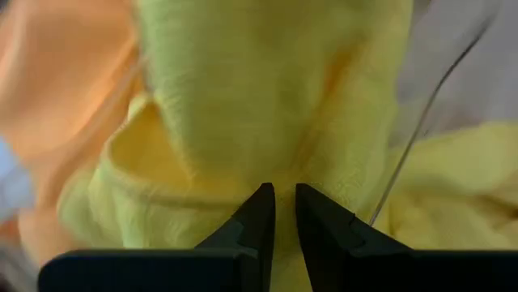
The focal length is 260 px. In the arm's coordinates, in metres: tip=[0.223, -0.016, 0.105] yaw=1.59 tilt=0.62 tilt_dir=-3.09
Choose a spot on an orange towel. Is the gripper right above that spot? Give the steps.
Orange towel: pixel (69, 53)
Going straight down, the gripper lands at: (285, 194)
Error right in the image ≈ -0.178 m
Error up in the image ≈ 0.128 m
Image right, in the arm's axes = (cos(yaw), sin(yaw)) = (cos(1.59), sin(1.59)) = (-0.019, 1.000)
Image up, in the arm's axes = (-sin(yaw), cos(yaw)) = (-1.000, -0.019)
Move = error right * image right + error up * image up = -0.178 * (-0.019, 1.000) + 0.128 * (-1.000, -0.019) = (-0.125, -0.180) m
New position = tip + move = (0.223, -0.016) + (-0.125, -0.180) = (0.098, -0.196) m
Distance to move = sqrt((-0.125)^2 + (-0.180)^2) = 0.219 m
Lined up (within 0.02 m)? 0.219 >= 0.02, so no
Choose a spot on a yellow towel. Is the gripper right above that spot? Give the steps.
Yellow towel: pixel (269, 109)
Going straight down, the gripper lands at: (285, 194)
Error right in the image ≈ -0.006 m
Error up in the image ≈ 0.040 m
Image right, in the arm's axes = (cos(yaw), sin(yaw)) = (cos(1.59), sin(1.59)) = (-0.019, 1.000)
Image up, in the arm's axes = (-sin(yaw), cos(yaw)) = (-1.000, -0.019)
Move = error right * image right + error up * image up = -0.006 * (-0.019, 1.000) + 0.040 * (-1.000, -0.019) = (-0.040, -0.007) m
New position = tip + move = (0.223, -0.016) + (-0.040, -0.007) = (0.183, -0.023) m
Distance to move = sqrt((-0.040)^2 + (-0.007)^2) = 0.041 m
Lined up (within 0.02 m)? 0.041 >= 0.02, so no
